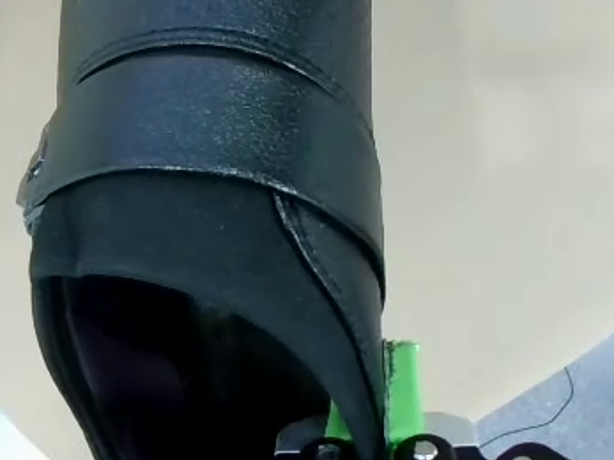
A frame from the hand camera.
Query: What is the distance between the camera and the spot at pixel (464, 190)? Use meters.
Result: It's roughly 0.342m from the lens.
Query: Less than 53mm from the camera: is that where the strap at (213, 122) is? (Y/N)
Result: N
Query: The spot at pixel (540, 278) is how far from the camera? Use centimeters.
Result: 35.6cm or so.
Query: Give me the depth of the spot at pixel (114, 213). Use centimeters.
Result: It's roughly 9.4cm from the lens.
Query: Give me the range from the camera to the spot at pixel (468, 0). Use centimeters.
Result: Close to 30.4cm.
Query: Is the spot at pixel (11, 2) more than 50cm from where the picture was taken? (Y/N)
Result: N
